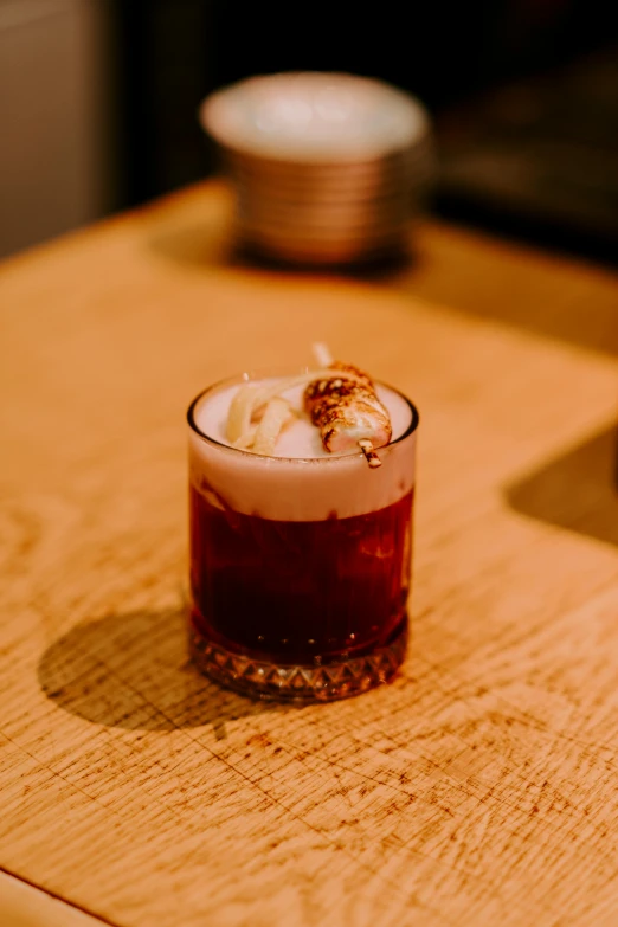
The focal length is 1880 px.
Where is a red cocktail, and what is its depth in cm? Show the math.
Position in the image: (300, 558)
Endpoints: (259, 378), (309, 697)
Size in pixels = √((309 - 259)² + (697 - 378)²) = 323 px
Physical size ≈ 11.4 cm
Distance from the camera = focal length × physical size / size in pixels = 1880 × 11.4 / 323 = 66.4 cm
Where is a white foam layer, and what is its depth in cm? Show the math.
Position in the image: (298, 465)
Endpoints: (190, 458), (412, 472)
Size in pixels = √((412 - 190)² + (472 - 458)²) = 222 px
Physical size ≈ 7.7 cm
Distance from the camera = focal length × physical size / size in pixels = 1880 × 7.7 / 222 = 65.2 cm
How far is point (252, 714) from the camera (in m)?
0.671
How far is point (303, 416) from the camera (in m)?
0.668
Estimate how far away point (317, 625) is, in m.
0.664
